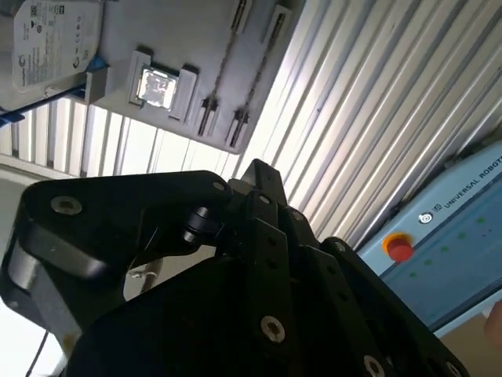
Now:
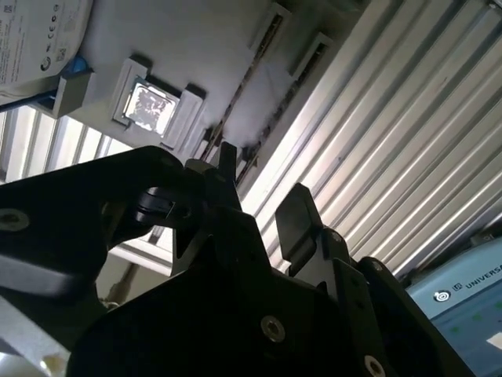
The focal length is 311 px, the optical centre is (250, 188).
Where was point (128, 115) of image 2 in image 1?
[140, 96]
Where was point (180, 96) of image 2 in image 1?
[178, 75]
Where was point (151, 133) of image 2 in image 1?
[160, 108]
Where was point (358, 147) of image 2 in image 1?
[330, 96]
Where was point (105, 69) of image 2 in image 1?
[118, 64]
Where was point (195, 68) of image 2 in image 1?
[187, 51]
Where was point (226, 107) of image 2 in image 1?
[216, 79]
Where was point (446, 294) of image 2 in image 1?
[429, 215]
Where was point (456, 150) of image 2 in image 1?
[416, 87]
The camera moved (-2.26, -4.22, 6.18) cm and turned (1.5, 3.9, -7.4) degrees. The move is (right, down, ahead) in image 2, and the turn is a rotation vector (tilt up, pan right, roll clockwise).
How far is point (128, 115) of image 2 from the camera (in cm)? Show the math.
Match in image 1: (140, 96)
Lens distortion: small
Without the rotation = (140, 96) rotated by (-1.5, -3.9, 7.4) degrees = (129, 88)
Shift in y = 88 - 115 = -27 px
Pixels from centre = 88 - 188 = -100 px
Depth = (focal length * move down - pixels from centre * move ahead) / shift = (311 * (-4.22) - (-100) * 6.18) / (-27) = (-1312.42 - (-618)) / (-27) = -694.42 / (-27) = 25.7 cm
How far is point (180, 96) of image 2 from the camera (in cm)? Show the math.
Match in image 1: (178, 75)
Lens distortion: small
Without the rotation = (178, 75) rotated by (-1.5, -3.9, 7.4) degrees = (171, 73)
Shift in y = 73 - 96 = -23 px
Pixels from centre = 73 - 188 = -115 px
Depth = (focal length * move down - pixels from centre * move ahead) / shift = (311 * (-4.22) - (-115) * 6.18) / (-23) = (-1312.42 - (-710.7)) / (-23) = -601.72 / (-23) = 26.2 cm
